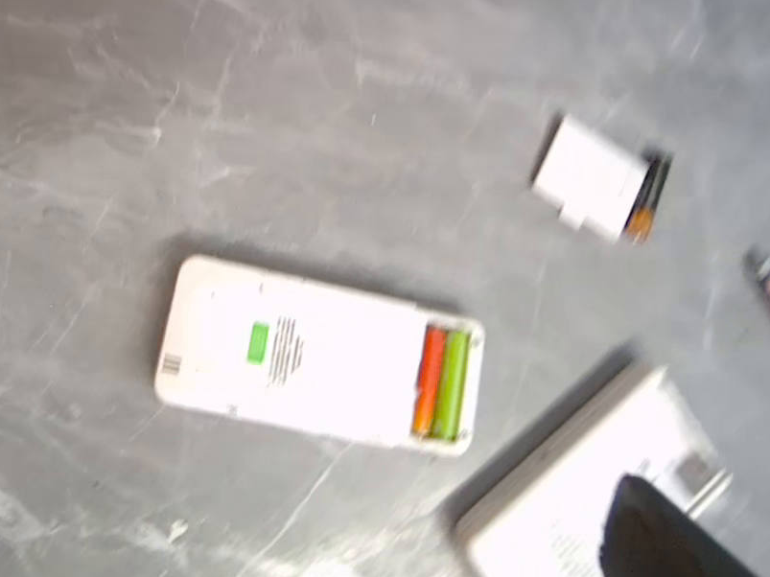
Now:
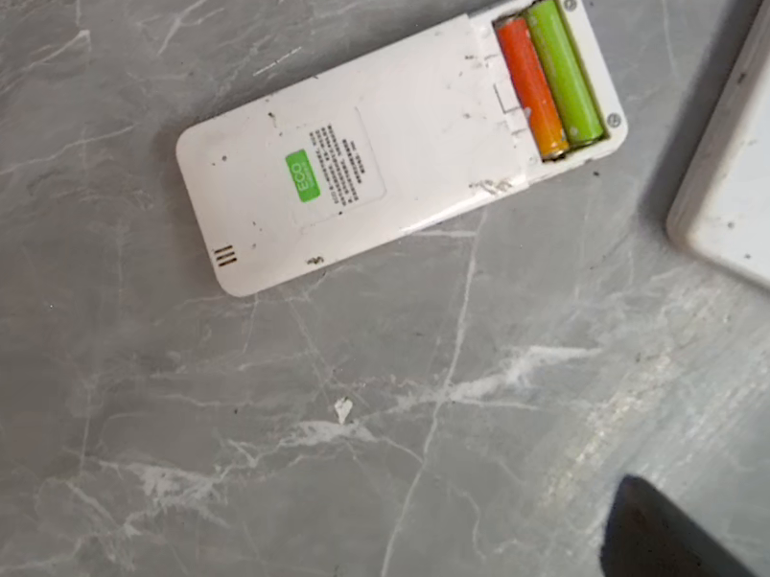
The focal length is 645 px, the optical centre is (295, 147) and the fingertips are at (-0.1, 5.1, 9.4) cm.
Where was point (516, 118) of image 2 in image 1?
[410, 392]
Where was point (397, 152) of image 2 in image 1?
[326, 369]
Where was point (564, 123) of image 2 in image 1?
[434, 415]
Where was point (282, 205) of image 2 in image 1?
[232, 353]
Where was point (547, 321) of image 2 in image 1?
[351, 546]
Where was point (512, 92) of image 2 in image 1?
[416, 374]
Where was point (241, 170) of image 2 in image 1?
[218, 309]
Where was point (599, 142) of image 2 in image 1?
[448, 442]
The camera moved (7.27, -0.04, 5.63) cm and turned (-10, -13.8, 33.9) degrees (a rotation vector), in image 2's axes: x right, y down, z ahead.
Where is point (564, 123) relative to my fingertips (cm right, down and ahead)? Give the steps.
Match in image 1: (434, 415)
Lens distortion: small, but non-square pixels can throw off triangulation
Estimated depth ≈ 20.3 cm
Right of the camera = (x − centre x) × depth ÷ focal length = (564 − 295) × 20.3 ÷ 645 = 8.5 cm
Down from the camera = (y − centre y) × depth ÷ focal length = (123 − 147) × 20.3 ÷ 645 = -0.8 cm
Offset = (right, down, depth) − fingertips = (8.5, -0.8, 20.3) − (-0.1, 5.1, 9.4) = (8.6, -5.9, 10.9) cm
Between the fingers? no
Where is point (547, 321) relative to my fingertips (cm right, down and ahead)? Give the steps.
Match in image 1: (351, 546)
Lens distortion: small, but non-square pixels can throw off triangulation
Estimated depth ≈ 21.3 cm
Right of the camera ≈ 8.3 cm
Down from the camera ≈ 5.4 cm
Offset = (right, down, depth) − fingertips = (8.3, 5.4, 21.3) − (-0.1, 5.1, 9.4) = (8.4, 0.3, 11.9) cm
Between the fingers? no
